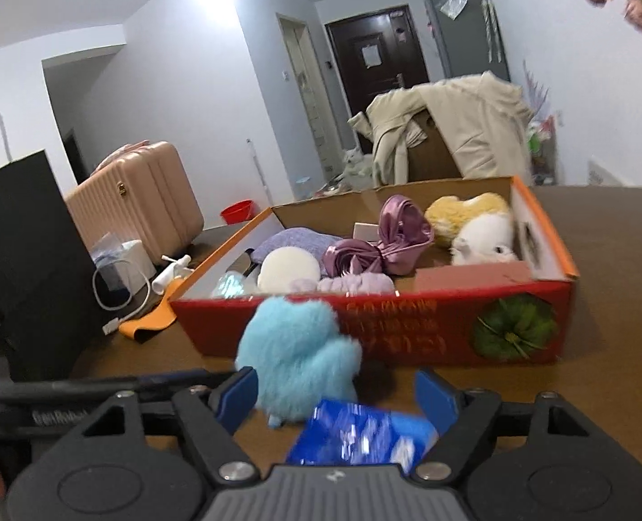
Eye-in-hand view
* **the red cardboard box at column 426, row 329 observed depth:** 20.4 cm.
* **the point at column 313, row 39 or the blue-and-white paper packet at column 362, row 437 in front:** The blue-and-white paper packet at column 362, row 437.
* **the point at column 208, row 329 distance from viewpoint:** 28.6 cm.
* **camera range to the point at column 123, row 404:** 7.2 cm.
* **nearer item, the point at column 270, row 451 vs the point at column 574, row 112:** The point at column 270, row 451.
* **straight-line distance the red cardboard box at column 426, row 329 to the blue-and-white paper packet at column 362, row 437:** 8.0 cm.
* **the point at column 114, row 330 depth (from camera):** 44.2 cm.
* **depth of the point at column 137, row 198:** 53.7 cm.
